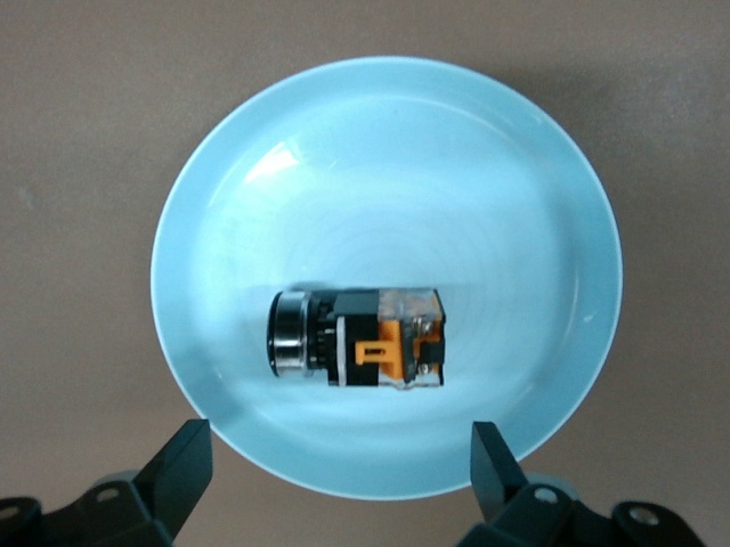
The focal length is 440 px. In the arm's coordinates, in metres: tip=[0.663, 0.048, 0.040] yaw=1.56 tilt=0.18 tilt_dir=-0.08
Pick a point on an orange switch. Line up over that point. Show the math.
Orange switch: at (356, 337)
Going straight down, the gripper lands at: (346, 391)
Gap right in the image ≈ 0.008 m
Gap up in the image ≈ 0.041 m
Image right, in the arm's axes = (cos(yaw), sin(yaw)) = (cos(1.56), sin(1.56)) = (0.011, 1.000)
Image up, in the arm's axes = (-sin(yaw), cos(yaw)) = (-1.000, 0.011)
Move = gap right × image right + gap up × image up = 0.008 × (0.011, 1.000) + 0.041 × (-1.000, 0.011) = (-0.041, 0.008) m
Goal = tip + move = (0.663, 0.048) + (-0.041, 0.008) = (0.622, 0.056) m
Length of the move = √((-0.041)² + 0.008²) = 0.042 m
Already lined up (within 0.02 m)? 0.042 ≥ 0.02, so no
